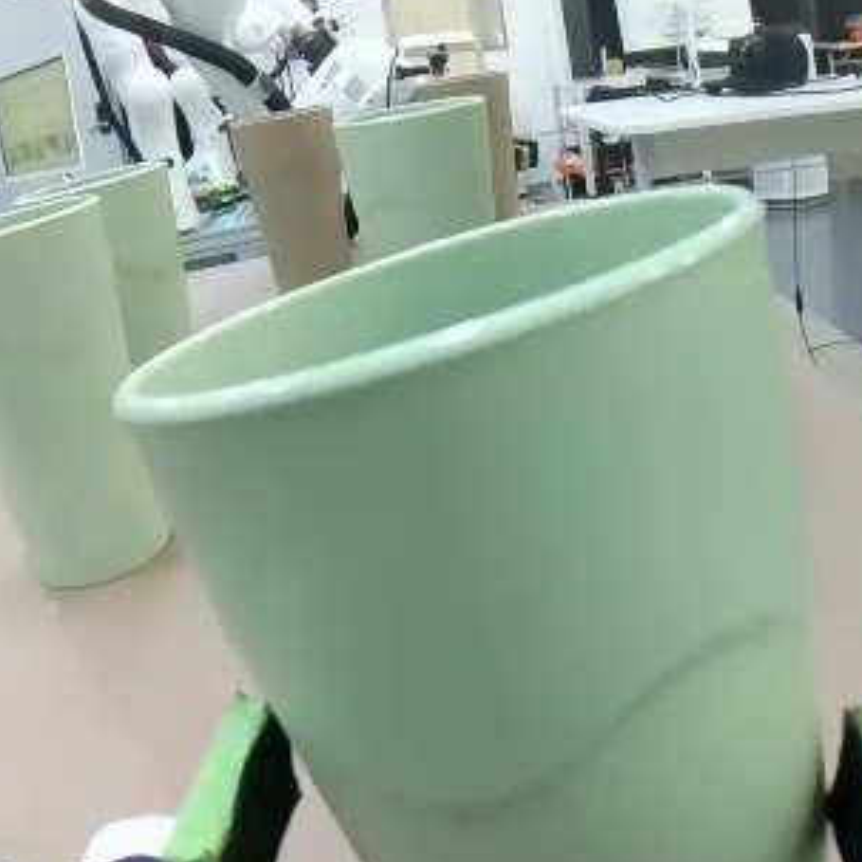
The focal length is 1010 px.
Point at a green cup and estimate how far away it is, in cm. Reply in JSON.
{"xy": [556, 732], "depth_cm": 9.0}
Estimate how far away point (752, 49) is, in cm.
202.0
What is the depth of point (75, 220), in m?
0.383
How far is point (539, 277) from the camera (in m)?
0.140
